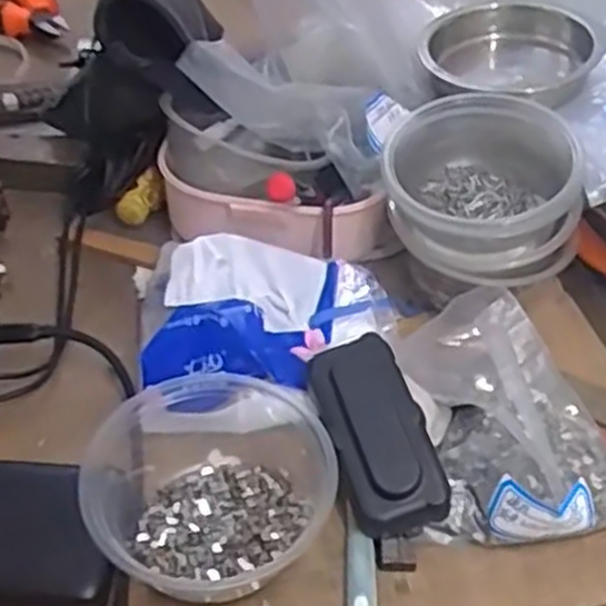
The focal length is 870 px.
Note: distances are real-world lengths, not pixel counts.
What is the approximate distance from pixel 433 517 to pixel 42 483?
0.638ft

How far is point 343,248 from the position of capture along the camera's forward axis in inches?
21.87

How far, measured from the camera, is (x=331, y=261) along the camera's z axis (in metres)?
0.524

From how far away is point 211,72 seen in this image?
553mm

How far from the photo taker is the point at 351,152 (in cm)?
55.9

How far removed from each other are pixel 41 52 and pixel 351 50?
0.285 meters

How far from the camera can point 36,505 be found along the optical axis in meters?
0.434

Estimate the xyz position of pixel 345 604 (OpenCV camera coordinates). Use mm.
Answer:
(20, 144, 416)

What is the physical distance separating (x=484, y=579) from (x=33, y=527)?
222mm

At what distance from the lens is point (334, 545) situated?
446 millimetres

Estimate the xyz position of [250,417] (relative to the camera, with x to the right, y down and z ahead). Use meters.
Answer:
(-0.029, 0.064, 0.490)

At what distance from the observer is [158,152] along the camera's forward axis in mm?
561

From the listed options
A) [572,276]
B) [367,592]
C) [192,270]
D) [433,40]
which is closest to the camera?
[367,592]

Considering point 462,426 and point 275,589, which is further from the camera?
point 462,426

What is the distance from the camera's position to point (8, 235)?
1.984 feet

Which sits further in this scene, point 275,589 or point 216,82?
point 216,82

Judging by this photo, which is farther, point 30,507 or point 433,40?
point 433,40

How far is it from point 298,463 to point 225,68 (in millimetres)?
251

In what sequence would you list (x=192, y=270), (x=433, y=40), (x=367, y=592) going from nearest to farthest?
1. (x=367, y=592)
2. (x=192, y=270)
3. (x=433, y=40)

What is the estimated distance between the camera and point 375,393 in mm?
460

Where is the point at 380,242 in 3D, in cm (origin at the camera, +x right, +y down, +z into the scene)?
(5.3, -4.0, 58.8)

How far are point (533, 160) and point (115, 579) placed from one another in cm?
35.1

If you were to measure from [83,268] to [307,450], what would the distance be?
8.03 inches
